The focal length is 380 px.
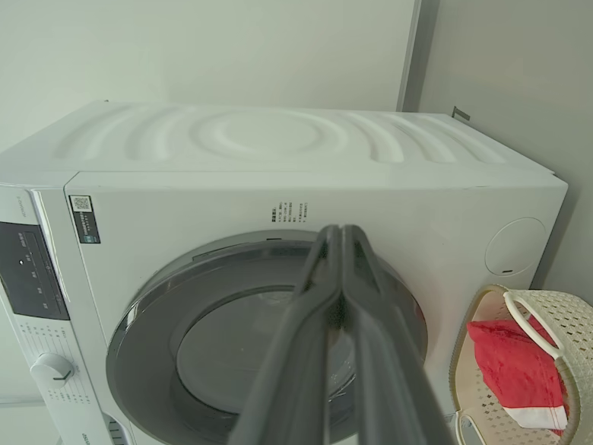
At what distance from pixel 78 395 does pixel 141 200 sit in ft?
1.097

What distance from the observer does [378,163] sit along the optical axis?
1.706ft

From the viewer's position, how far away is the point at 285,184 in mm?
473

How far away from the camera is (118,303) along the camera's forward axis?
0.483 meters

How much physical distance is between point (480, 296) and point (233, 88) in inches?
31.29

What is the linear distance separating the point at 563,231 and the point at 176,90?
91.4 centimetres

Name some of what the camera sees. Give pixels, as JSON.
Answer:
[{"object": "door", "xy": [207, 341]}]

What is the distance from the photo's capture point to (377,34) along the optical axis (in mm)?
940

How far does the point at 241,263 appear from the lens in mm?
482

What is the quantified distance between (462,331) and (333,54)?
745 millimetres

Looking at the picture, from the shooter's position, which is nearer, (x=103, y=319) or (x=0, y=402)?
(x=103, y=319)

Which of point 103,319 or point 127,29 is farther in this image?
point 127,29

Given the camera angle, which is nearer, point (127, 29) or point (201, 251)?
point (201, 251)

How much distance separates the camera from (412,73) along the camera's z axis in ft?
3.257

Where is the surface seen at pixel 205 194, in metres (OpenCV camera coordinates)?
(-0.109, -0.034, 0.463)

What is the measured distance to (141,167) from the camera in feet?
1.590

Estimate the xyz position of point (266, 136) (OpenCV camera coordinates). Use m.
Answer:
(-0.048, -0.138, 0.609)

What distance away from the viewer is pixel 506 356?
1.523 feet
